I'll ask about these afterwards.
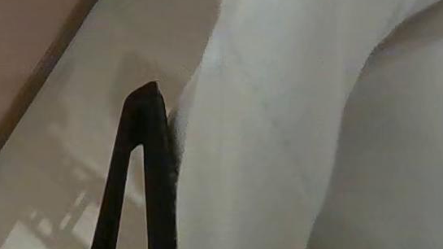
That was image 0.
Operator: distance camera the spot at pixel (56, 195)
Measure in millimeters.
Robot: 1124 mm.
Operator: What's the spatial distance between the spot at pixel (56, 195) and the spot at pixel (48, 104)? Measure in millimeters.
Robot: 266 mm.
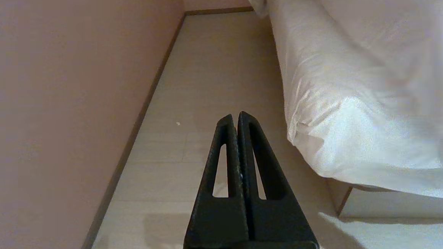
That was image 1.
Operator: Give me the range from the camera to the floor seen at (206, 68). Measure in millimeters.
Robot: 1567 mm.
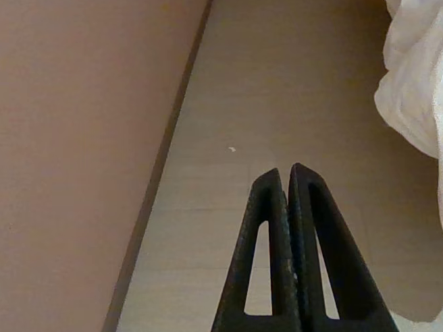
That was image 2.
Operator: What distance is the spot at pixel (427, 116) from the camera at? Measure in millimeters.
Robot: 627 mm.
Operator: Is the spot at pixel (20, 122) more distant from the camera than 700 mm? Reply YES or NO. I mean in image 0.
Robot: YES.
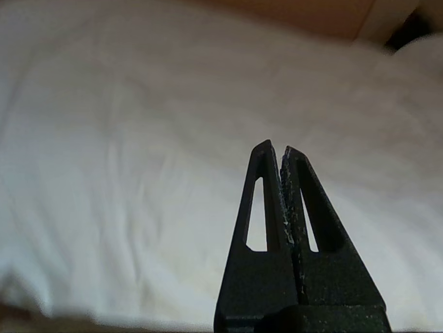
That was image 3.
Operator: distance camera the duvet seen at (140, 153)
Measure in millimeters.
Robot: 535 mm.
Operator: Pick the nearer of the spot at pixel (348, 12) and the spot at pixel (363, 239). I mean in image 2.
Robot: The spot at pixel (363, 239).
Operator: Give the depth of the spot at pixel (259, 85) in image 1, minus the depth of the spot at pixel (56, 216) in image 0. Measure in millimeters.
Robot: 332 mm.
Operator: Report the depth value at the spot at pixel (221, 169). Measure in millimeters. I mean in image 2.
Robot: 1225 mm.
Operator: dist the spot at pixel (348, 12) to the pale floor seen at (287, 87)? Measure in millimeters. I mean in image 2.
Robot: 626 mm.
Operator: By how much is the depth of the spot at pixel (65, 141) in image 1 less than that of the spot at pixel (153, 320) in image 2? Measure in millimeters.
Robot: 178 mm.
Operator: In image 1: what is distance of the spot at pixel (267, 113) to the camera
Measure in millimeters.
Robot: 1235 mm.
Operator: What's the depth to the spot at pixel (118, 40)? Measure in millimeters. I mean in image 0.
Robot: 1223 mm.
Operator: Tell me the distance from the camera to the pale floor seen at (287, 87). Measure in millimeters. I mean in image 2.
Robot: 1499 mm.
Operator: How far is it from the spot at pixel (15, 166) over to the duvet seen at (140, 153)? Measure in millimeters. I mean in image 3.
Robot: 172 mm.
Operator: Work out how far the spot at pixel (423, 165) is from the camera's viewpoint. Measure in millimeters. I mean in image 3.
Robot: 697 mm.
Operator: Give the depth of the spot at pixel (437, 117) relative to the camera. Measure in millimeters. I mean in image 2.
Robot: 601 mm.
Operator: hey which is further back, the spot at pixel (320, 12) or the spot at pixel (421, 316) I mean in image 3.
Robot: The spot at pixel (320, 12).
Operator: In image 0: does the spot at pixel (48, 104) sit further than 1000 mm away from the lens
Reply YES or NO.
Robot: YES.
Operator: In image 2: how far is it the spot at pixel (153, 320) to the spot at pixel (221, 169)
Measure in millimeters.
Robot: 474 mm.
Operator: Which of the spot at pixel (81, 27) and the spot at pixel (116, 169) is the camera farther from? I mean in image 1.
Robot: The spot at pixel (116, 169).
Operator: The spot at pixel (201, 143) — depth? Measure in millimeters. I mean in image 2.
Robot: 1329 mm.
